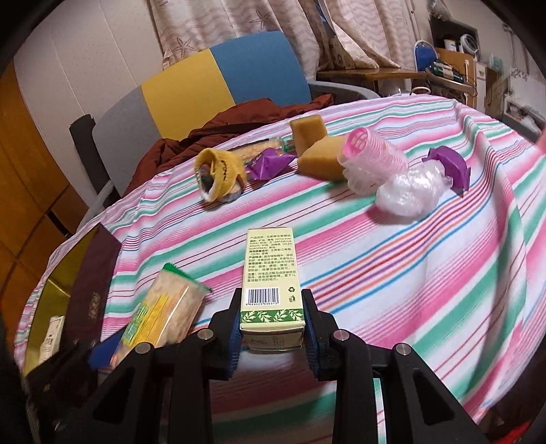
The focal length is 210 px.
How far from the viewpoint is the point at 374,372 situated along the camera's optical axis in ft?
0.20

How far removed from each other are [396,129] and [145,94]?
1.01 m

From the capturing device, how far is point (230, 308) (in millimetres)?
95

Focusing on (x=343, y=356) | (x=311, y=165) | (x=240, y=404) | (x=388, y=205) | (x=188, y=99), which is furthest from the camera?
(x=188, y=99)

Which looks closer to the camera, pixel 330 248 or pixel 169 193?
pixel 330 248

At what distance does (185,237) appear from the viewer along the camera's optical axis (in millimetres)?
223

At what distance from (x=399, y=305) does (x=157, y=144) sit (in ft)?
2.31

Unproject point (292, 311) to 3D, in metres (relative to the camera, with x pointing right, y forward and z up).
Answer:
(0.009, 0.092, -0.033)

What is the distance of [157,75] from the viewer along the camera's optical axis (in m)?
0.64

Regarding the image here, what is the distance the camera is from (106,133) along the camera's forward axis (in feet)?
2.31

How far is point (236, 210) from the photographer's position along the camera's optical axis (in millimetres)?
228

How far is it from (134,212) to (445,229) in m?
0.44

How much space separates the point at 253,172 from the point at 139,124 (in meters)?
0.89

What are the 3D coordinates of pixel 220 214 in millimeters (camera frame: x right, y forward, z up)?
(-58, 232, 28)

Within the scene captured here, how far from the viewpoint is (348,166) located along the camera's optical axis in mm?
172

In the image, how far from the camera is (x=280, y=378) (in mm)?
104

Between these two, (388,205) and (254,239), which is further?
(388,205)

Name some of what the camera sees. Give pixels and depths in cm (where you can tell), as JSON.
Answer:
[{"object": "yellow knitted sock", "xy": [220, 174], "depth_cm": 21.1}, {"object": "chair", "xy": [211, 85], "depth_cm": 71.9}, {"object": "pale green carton", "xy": [271, 273], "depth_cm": 10.8}, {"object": "clear bag", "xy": [410, 191]}, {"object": "pink mesh roller", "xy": [372, 160]}, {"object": "purple wrapper", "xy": [269, 164], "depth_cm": 24.0}]
